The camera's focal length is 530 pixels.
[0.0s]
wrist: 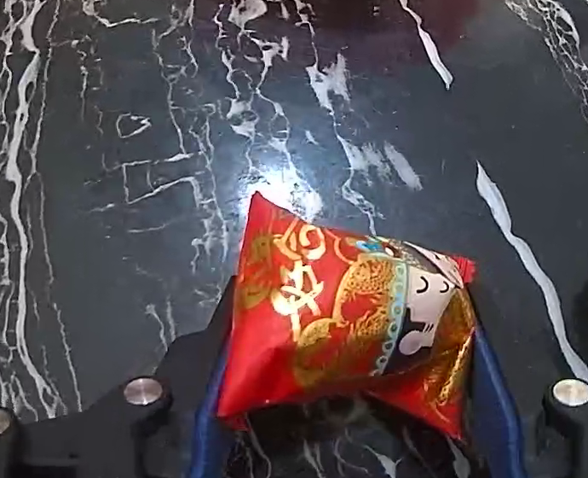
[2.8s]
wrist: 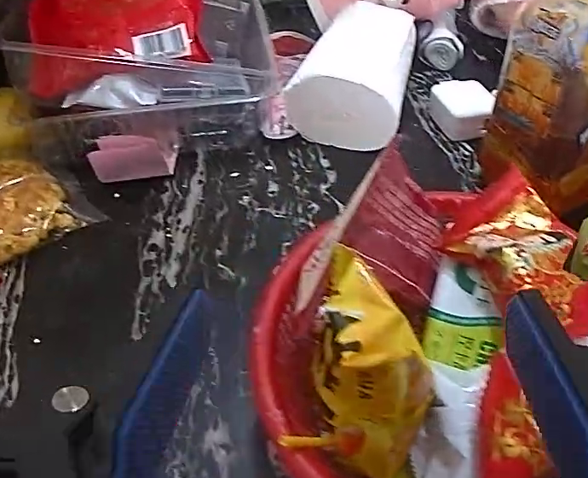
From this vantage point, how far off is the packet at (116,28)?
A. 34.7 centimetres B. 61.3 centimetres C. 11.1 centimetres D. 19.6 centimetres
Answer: A
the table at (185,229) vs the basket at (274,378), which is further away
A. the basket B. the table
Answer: B
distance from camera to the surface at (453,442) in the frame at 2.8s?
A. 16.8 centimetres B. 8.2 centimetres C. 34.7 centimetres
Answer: A
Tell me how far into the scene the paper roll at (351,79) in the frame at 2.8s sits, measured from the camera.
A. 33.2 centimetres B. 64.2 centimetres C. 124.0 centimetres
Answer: A
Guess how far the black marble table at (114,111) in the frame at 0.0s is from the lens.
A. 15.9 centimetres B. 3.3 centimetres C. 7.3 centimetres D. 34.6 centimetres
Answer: A
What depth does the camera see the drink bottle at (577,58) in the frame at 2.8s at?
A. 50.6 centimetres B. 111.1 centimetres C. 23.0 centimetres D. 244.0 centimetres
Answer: C
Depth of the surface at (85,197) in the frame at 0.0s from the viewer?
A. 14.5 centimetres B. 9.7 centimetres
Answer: A
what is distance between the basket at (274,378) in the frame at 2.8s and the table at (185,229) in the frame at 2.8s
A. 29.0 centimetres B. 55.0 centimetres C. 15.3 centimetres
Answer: C
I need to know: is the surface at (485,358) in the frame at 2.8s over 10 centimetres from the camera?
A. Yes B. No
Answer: A
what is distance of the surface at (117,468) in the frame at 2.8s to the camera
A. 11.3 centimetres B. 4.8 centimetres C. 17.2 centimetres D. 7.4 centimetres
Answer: D
